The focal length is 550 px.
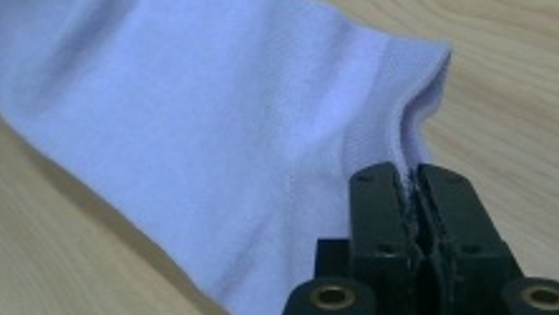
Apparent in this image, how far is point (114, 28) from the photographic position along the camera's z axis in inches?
7.17

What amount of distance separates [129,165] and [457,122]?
110mm

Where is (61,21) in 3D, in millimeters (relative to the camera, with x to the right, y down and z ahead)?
(-68, -43, 185)

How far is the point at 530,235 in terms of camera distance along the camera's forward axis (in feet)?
0.542

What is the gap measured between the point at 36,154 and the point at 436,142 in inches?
5.98

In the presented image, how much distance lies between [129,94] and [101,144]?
1.7 cm

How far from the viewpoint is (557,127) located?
0.180m

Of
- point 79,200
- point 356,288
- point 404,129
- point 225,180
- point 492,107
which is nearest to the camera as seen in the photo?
point 356,288

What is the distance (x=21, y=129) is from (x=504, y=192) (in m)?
0.157

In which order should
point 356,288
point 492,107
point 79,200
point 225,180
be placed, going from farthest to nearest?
point 79,200
point 492,107
point 225,180
point 356,288

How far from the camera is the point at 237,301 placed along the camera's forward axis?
0.136 metres

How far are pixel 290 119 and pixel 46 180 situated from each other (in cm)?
12.4

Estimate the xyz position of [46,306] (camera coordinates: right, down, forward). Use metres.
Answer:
(-0.077, 0.050, 0.193)

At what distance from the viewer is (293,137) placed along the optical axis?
130 mm

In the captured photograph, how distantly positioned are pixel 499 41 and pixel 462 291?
0.502ft

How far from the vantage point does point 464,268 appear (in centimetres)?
7.3

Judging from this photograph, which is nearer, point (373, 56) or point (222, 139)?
point (373, 56)

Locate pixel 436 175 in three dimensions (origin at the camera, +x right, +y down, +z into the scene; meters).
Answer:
(0.030, 0.003, 0.102)

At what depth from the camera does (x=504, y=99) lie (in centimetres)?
18.9

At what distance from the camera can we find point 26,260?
0.668 ft

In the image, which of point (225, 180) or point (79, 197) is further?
point (79, 197)

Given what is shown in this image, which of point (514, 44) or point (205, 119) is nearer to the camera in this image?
point (205, 119)

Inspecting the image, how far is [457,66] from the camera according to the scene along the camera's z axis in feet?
0.655
